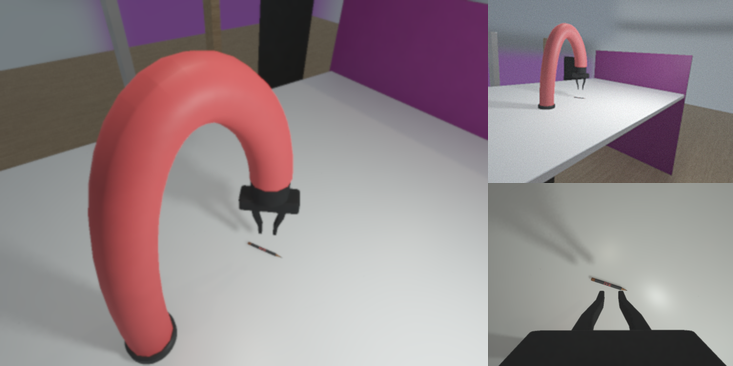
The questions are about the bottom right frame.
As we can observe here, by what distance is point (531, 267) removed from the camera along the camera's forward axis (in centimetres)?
20.2

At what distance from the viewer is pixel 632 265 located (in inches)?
7.99

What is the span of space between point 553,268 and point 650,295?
23.0cm

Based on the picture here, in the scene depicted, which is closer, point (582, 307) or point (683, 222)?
point (683, 222)

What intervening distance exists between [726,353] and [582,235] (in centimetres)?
53.5

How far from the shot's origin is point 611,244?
0.189m

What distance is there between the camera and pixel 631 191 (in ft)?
0.536

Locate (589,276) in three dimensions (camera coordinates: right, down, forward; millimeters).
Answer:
(-47, 4, 209)

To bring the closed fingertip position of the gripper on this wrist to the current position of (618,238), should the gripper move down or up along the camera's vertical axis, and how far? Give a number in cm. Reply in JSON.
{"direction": "up", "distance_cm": 10.5}

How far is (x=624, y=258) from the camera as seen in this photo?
0.198 meters

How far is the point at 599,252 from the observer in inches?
7.63

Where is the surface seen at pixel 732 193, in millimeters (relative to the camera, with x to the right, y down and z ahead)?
(215, -143, 166)

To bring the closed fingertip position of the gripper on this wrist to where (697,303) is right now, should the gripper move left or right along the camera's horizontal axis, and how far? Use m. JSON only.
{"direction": "right", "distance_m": 0.216}

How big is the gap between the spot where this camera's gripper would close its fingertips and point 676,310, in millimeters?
196

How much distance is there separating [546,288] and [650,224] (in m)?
0.259

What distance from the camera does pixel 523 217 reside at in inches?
6.83

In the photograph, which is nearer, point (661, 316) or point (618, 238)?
point (618, 238)

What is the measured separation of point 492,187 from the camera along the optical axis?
6.27 inches

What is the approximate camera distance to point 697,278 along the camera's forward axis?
21.4 cm

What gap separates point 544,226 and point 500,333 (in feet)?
1.029

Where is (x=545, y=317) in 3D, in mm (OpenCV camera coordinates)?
(-166, 111, 241)

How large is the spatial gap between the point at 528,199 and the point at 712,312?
475 millimetres

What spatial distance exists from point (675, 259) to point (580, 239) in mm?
203

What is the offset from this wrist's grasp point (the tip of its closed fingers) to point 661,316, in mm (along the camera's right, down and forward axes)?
(131, 78, 91)
